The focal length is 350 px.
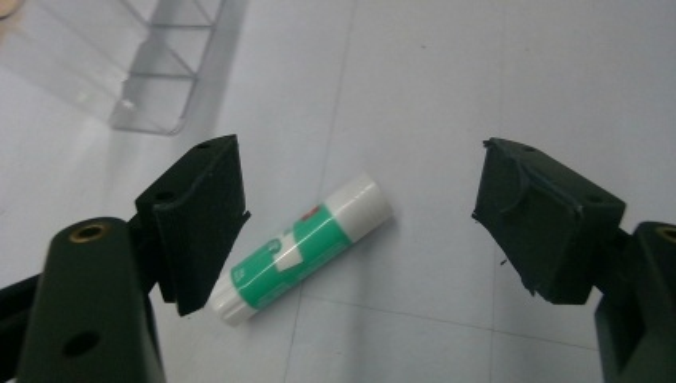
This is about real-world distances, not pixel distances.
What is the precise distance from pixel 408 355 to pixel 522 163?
4.37 inches

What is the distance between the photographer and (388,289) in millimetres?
171

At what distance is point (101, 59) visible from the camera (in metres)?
0.20

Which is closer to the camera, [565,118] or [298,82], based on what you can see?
[565,118]

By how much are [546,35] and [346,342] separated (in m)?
0.20

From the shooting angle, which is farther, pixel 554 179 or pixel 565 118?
pixel 565 118

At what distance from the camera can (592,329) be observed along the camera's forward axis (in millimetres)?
149

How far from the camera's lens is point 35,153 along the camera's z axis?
24.6 cm

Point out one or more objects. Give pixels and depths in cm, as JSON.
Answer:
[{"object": "glue stick", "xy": [298, 248], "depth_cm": 16.0}]

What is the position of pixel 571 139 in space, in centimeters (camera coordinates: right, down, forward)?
(11.8, -2.6, 17.4)

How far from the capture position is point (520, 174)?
0.292 feet

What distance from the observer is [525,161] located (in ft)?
0.29

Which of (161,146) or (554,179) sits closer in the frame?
(554,179)

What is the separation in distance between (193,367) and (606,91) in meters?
0.26

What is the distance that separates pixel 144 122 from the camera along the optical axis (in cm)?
23.2

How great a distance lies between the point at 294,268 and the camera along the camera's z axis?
16.1 cm

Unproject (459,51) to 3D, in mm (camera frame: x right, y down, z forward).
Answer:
(71, -82, 201)

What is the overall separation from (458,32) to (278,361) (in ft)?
0.68
